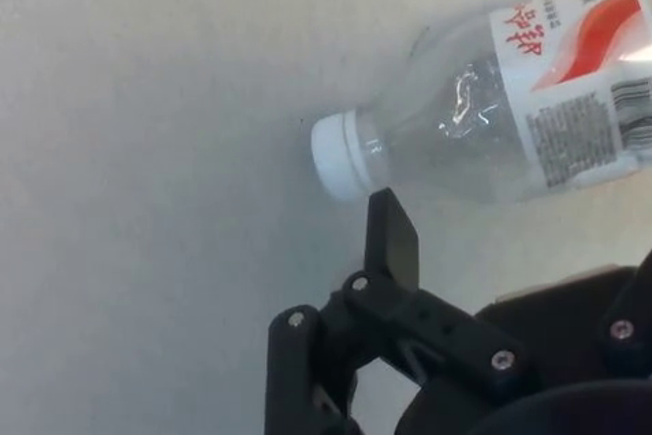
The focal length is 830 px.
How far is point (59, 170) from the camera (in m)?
0.338
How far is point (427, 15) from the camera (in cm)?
30.0
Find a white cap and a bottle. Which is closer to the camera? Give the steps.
White cap: pixel (338, 155), depth ≈ 28.9 cm
Bottle: pixel (544, 96), depth ≈ 25.8 cm
Comparison: 25.8 < 28.9
Closer: bottle
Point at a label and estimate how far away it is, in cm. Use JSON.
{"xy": [581, 56], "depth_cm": 25.4}
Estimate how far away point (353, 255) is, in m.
0.369
